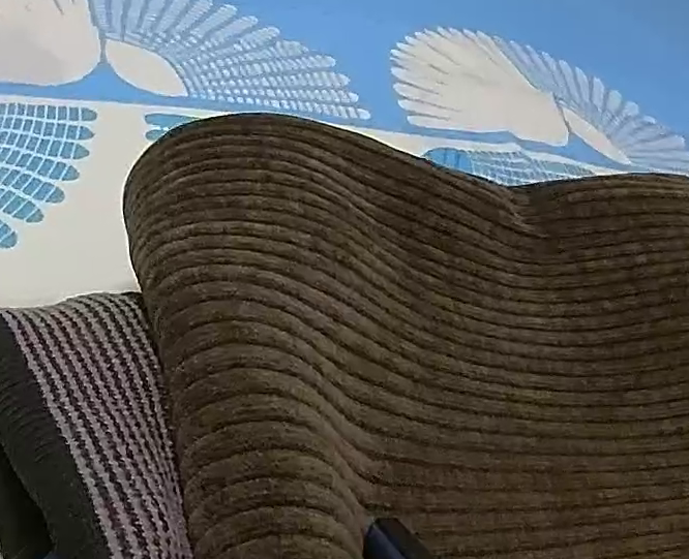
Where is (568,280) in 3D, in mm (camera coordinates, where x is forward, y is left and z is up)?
(284, -85, 1)

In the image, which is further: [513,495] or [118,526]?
[513,495]

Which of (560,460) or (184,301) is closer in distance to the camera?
(184,301)

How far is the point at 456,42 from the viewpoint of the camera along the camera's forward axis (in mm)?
554

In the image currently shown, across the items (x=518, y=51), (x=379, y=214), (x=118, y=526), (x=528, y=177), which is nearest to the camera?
(x=118, y=526)

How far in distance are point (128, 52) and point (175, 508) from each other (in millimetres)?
326

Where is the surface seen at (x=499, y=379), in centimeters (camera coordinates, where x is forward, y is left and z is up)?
(23.5, -4.8, -3.0)

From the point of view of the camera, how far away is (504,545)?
18.6 cm

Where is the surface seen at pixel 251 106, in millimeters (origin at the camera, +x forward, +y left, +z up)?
(399, 47, 91)

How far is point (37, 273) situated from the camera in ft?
0.893

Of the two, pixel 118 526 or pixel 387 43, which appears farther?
pixel 387 43

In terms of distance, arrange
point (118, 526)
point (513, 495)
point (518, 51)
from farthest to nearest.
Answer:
1. point (518, 51)
2. point (513, 495)
3. point (118, 526)

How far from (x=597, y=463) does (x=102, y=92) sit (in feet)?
0.943

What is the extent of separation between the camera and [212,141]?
0.225 metres

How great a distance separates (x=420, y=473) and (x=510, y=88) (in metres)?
0.401

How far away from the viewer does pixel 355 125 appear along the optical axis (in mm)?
419

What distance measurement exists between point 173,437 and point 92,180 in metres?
0.197

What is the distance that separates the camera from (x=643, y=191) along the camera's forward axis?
12.38 inches

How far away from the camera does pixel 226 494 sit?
0.142 m

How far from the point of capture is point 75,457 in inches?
5.47

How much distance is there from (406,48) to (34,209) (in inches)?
12.14

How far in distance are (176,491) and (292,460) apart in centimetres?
2.4

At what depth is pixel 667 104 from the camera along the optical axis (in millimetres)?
632
